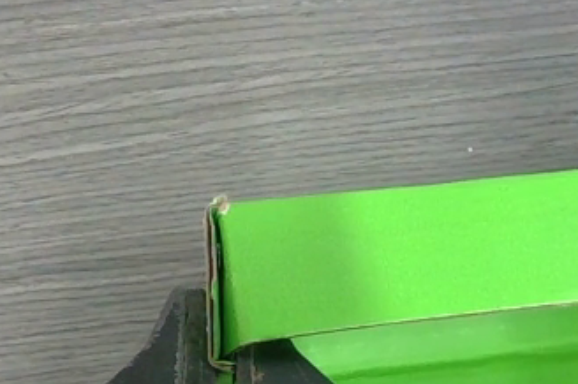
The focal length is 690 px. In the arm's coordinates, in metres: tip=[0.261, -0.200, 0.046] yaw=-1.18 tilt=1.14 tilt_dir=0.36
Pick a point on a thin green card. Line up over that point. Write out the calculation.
Thin green card: at (467, 252)
Going straight down, the gripper lands at: (223, 314)
Error right in the image ≈ 0.035 m
Error up in the image ≈ 0.003 m
Image right, in the arm's axes = (cos(yaw), sin(yaw)) = (cos(-1.18), sin(-1.18)) = (0.381, -0.925)
Image up, in the arm's axes = (-sin(yaw), cos(yaw)) = (0.925, 0.381)
Move = error right × image right + error up × image up = 0.035 × (0.381, -0.925) + 0.003 × (0.925, 0.381) = (0.016, -0.031) m
Target = tip + move = (0.261, -0.200) + (0.016, -0.031) = (0.277, -0.231) m
Distance to move = √(0.016² + (-0.031)²) = 0.035 m
Lined up before moving (within 0.02 m)? 0.035 ≥ 0.02, so no
